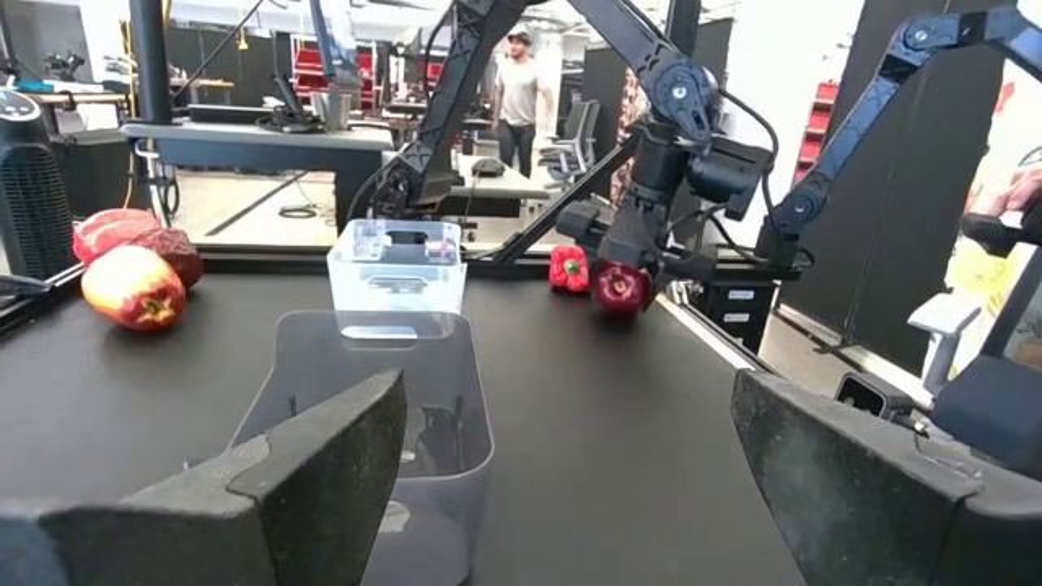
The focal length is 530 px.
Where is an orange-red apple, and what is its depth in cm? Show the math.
Location: (132, 285)
Edges: (103, 257), (170, 324)
Span in the image = sqrt((170 - 103)^2 + (324 - 257)^2) = 95 px
Physical span: about 8.8 cm
Depth = focal length * physical span / span in the image = 530 * 8.8 / 95 = 49.1 cm
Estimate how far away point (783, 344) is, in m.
2.824
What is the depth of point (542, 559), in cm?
30.5
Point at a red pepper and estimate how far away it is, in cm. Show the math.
Location: (624, 282)
Edges: (594, 284), (649, 295)
Span in the image = sqrt((649 - 594)^2 + (295 - 284)^2) = 56 px
Physical span: about 6.7 cm
Depth = focal length * physical span / span in the image = 530 * 6.7 / 56 = 63.4 cm
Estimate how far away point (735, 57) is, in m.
3.487
